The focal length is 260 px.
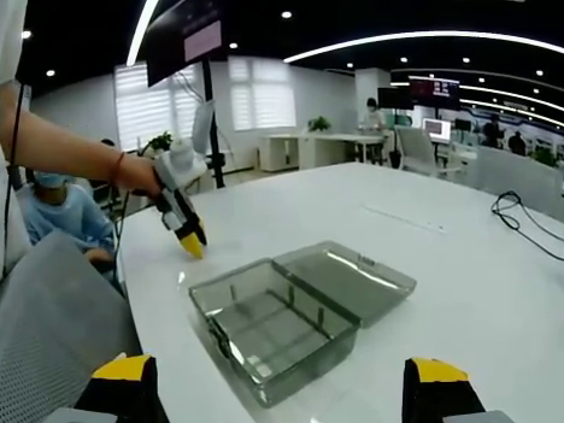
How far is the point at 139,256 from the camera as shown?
18.09 inches

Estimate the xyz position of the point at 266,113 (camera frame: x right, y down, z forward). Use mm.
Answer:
(-325, -2174, 5368)

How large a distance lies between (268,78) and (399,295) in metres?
5.885

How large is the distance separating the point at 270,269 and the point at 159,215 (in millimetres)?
523

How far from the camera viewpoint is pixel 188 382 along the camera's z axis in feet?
0.640

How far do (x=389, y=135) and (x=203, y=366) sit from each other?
439.3cm

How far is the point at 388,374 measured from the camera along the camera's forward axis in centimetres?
19.2

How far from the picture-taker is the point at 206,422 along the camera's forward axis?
0.505ft

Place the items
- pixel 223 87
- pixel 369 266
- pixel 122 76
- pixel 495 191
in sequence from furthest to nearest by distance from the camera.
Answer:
pixel 223 87 > pixel 122 76 > pixel 495 191 > pixel 369 266

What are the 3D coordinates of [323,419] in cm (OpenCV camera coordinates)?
(3.5, 16.9, 15.5)

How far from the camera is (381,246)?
438 millimetres

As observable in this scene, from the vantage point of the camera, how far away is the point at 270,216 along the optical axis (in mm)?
615

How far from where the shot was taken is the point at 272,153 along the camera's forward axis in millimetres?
4889

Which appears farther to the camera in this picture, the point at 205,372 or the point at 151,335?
the point at 151,335

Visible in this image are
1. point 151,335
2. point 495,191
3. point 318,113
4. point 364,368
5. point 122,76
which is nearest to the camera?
point 364,368

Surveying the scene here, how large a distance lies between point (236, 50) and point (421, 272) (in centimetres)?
580.9

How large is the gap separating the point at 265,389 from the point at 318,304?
0.400 feet

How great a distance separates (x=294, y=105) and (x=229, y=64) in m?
1.785

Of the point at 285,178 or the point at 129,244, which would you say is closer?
the point at 129,244

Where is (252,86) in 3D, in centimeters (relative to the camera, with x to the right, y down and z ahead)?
(-62.8, -276.7, 509.7)

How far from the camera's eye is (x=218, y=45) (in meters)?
0.718

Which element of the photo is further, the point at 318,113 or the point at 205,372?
the point at 318,113

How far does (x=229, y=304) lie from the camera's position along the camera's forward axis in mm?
306
